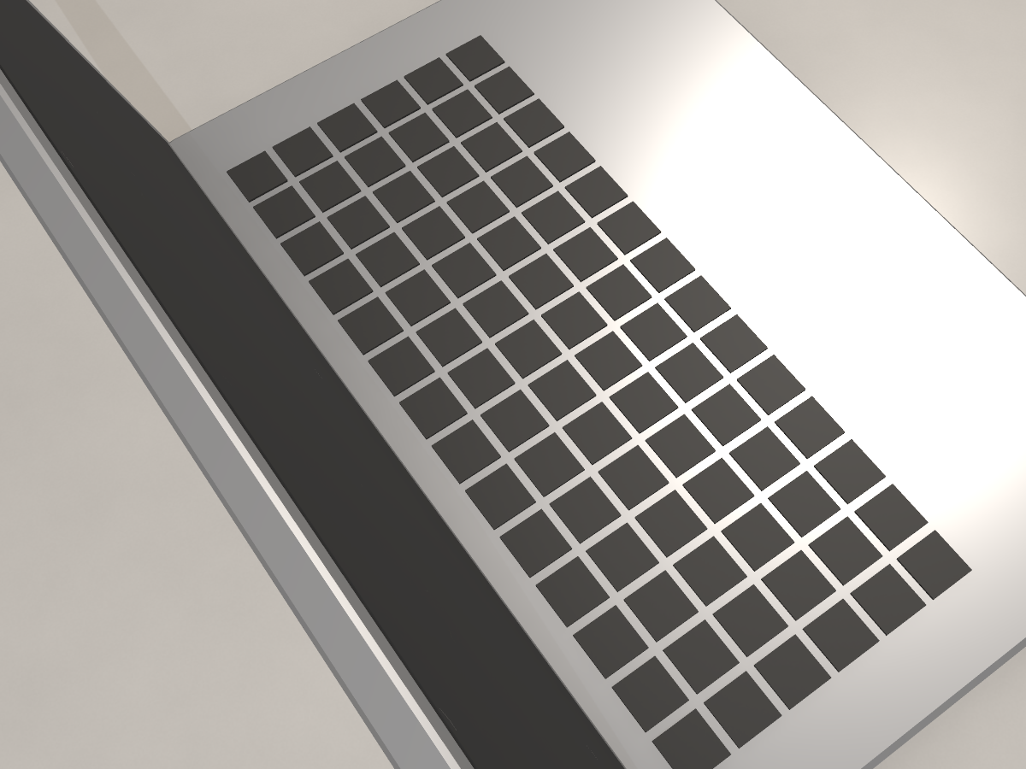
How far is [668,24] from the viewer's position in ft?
1.611

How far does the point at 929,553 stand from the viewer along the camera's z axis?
390 mm

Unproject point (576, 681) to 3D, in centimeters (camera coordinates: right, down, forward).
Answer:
(1.9, 8.7, 37.4)

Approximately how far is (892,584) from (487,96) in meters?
0.226

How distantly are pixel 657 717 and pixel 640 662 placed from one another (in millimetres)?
17

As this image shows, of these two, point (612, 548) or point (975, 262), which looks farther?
point (975, 262)

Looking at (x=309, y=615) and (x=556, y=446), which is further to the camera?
(x=556, y=446)

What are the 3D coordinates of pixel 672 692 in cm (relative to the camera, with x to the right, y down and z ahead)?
(4.6, 9.0, 37.1)

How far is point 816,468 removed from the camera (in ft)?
1.324

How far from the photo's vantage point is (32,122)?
24.3 cm

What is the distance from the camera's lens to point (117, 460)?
1.378 feet

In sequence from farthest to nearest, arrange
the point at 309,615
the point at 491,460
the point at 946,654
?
1. the point at 491,460
2. the point at 946,654
3. the point at 309,615

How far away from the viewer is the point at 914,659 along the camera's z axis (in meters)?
0.376

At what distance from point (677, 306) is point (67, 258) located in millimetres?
247

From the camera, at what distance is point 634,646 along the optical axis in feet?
1.238

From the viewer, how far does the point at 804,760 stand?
36.3 centimetres

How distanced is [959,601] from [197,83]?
33.3 centimetres

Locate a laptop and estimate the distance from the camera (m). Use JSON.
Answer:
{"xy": [566, 380], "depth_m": 0.418}
